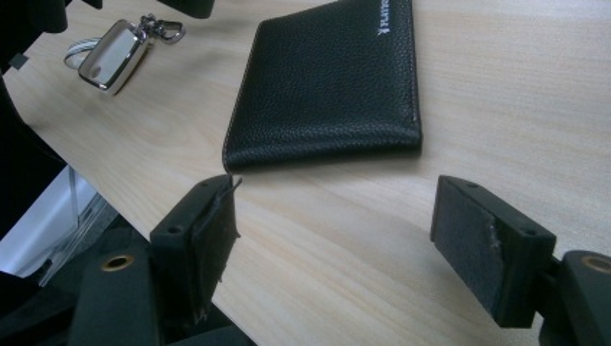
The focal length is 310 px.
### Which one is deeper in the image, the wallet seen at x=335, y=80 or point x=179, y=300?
wallet seen at x=335, y=80

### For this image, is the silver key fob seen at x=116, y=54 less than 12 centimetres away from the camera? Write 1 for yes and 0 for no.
0

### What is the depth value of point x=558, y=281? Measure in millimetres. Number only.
62

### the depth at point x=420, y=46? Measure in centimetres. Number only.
16.7

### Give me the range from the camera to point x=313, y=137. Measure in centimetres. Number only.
14.6

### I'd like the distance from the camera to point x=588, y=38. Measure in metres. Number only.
0.134

